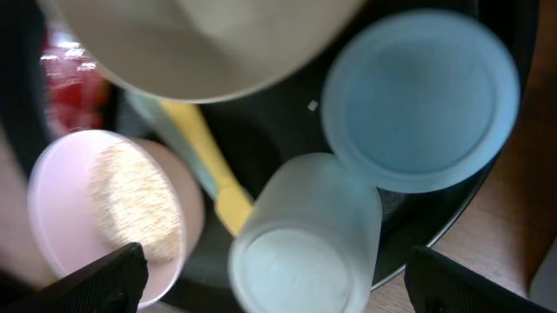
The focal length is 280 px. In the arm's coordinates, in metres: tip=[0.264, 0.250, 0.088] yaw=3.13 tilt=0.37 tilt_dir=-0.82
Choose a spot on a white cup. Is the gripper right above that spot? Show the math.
White cup: pixel (304, 235)
Where the gripper would land: (284, 242)
Gap right in the picture ≈ 0.008 m
Gap up in the picture ≈ 0.003 m
Picture right, in the arm's axes = (cos(yaw), sin(yaw)) = (cos(3.13), sin(3.13)) = (-1.000, 0.012)
Picture up, in the arm's axes = (-sin(yaw), cos(yaw)) = (-0.012, -1.000)
Move = gap right * picture right + gap up * picture up = 0.008 * (-1.000, 0.012) + 0.003 * (-0.012, -1.000) = (-0.008, -0.003) m
New position = tip + move = (0.264, 0.250) + (-0.008, -0.003) = (0.256, 0.247) m
Length of the move = sqrt((-0.008)^2 + (-0.003)^2) = 0.009 m
Lined up (within 0.02 m)? 0.009 < 0.02, so yes
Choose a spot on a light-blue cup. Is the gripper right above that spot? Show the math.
Light-blue cup: pixel (421, 99)
Where the gripper would land: (284, 242)
Gap right in the picture ≈ 0.043 m
Gap up in the picture ≈ 0.053 m
Picture right, in the arm's axes = (cos(yaw), sin(yaw)) = (cos(3.13), sin(3.13)) = (-1.000, 0.012)
Picture up, in the arm's axes = (-sin(yaw), cos(yaw)) = (-0.012, -1.000)
Move = gap right * picture right + gap up * picture up = 0.043 * (-1.000, 0.012) + 0.053 * (-0.012, -1.000) = (-0.044, -0.052) m
New position = tip + move = (0.264, 0.250) + (-0.044, -0.052) = (0.220, 0.198) m
Length of the move = sqrt((-0.044)^2 + (-0.052)^2) = 0.068 m
Lined up (within 0.02 m)? 0.068 >= 0.02, so no
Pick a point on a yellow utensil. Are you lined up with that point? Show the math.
Yellow utensil: pixel (209, 156)
Where the gripper would land: (284, 242)
Gap right in the picture ≈ -0.072 m
Gap up in the picture ≈ 0.016 m
Picture right, in the arm's axes = (cos(yaw), sin(yaw)) = (cos(3.13), sin(3.13)) = (-1.000, 0.012)
Picture up, in the arm's axes = (-sin(yaw), cos(yaw)) = (-0.012, -1.000)
Move = gap right * picture right + gap up * picture up = -0.072 * (-1.000, 0.012) + 0.016 * (-0.012, -1.000) = (0.072, -0.017) m
New position = tip + move = (0.264, 0.250) + (0.072, -0.017) = (0.336, 0.233) m
Length of the move = sqrt(0.072^2 + (-0.017)^2) = 0.074 m
Lined up (within 0.02 m)? 0.074 >= 0.02, so no
